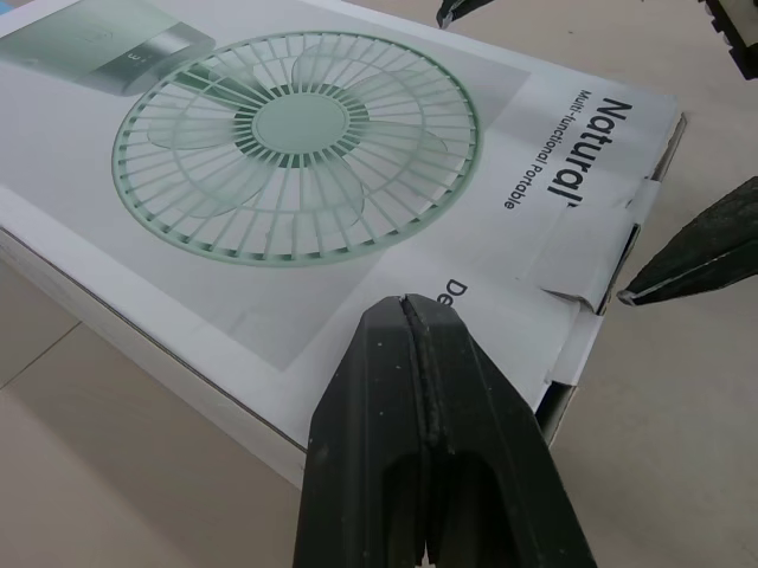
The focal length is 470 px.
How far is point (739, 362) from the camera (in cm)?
17.6
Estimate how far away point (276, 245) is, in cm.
10.8
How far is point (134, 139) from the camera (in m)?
0.135
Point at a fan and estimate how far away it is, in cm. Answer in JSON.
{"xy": [306, 148], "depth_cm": 12.9}
